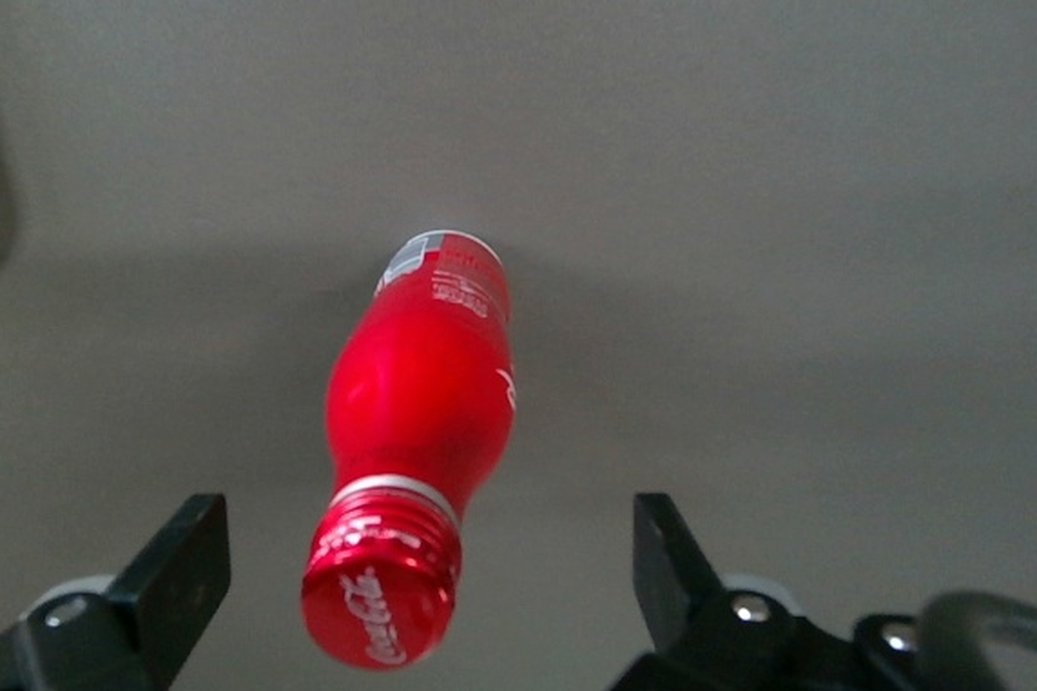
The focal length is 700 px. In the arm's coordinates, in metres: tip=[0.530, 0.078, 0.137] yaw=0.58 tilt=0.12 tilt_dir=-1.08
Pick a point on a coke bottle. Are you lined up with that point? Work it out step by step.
Coke bottle: pixel (419, 412)
Where the gripper would land: (423, 507)
Offset right in the picture ≈ 0.001 m
Offset up in the picture ≈ 0.025 m
Picture right, in the arm's axes = (cos(yaw), sin(yaw)) = (cos(0.58), sin(0.58)) = (0.836, 0.548)
Picture up, in the arm's axes = (-sin(yaw), cos(yaw)) = (-0.548, 0.836)
Move = offset right · picture right + offset up · picture up = 0.001 · (0.836, 0.548) + 0.025 · (-0.548, 0.836) = (-0.013, 0.021) m
New position = tip + move = (0.530, 0.078) + (-0.013, 0.021) = (0.517, 0.099) m
Length of the move = √((-0.013)² + 0.021²) = 0.025 m
Lined up (within 0.02 m)? 0.025 ≥ 0.02, so no
